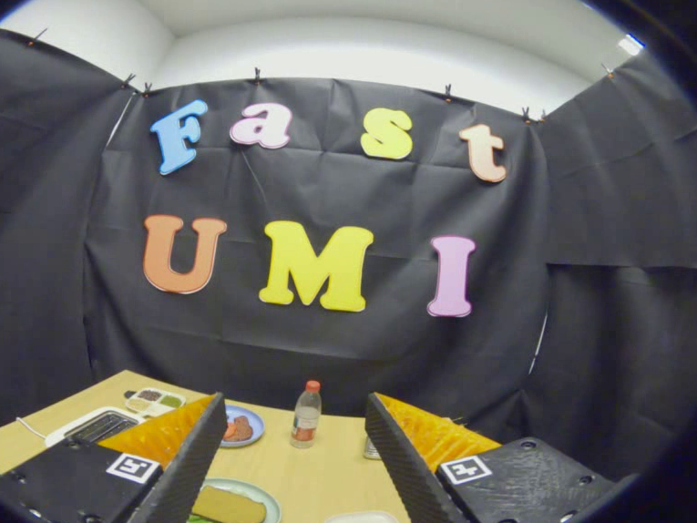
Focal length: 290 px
- Locate the wooden table and estimate the distance from the camera (centimeters).
- (304,484), 44.7 cm
- From this vantage point, how far off is the divided tray (centimeters)?
- I'd estimate 62.8 cm.
- What's the distance from my viewpoint to the surface at (432,70) (centimeters)?
- Close to 101.4 cm.
